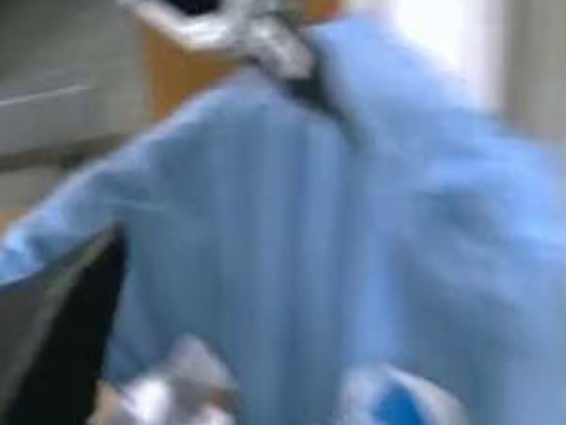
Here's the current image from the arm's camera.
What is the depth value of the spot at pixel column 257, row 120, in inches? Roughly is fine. 13 inches
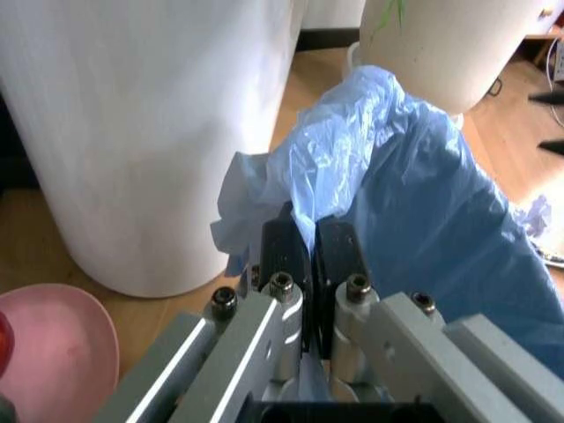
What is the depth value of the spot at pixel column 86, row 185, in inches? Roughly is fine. 13 inches
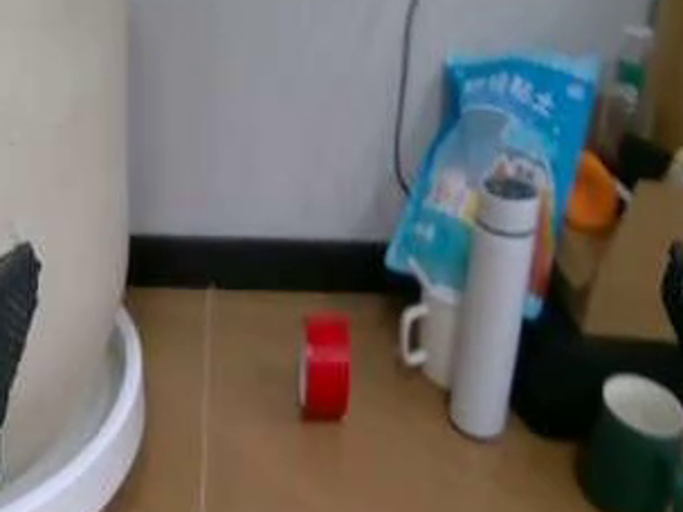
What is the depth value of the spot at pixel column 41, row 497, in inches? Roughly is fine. 22 inches
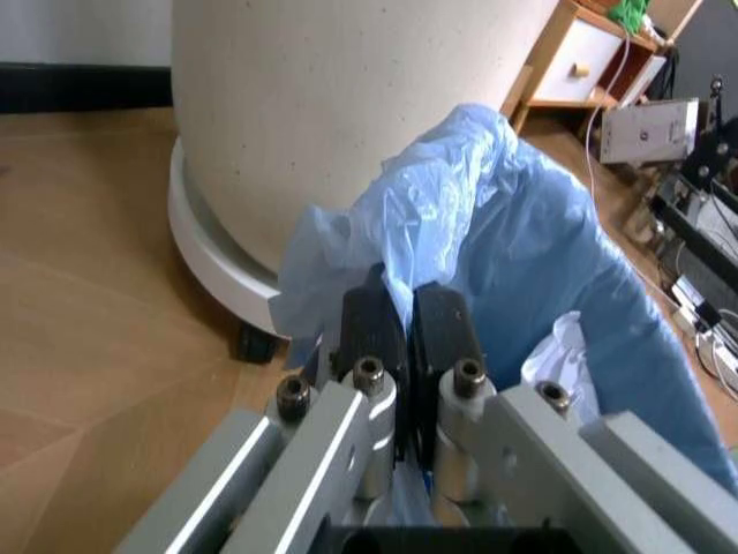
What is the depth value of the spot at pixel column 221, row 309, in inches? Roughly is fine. 21 inches
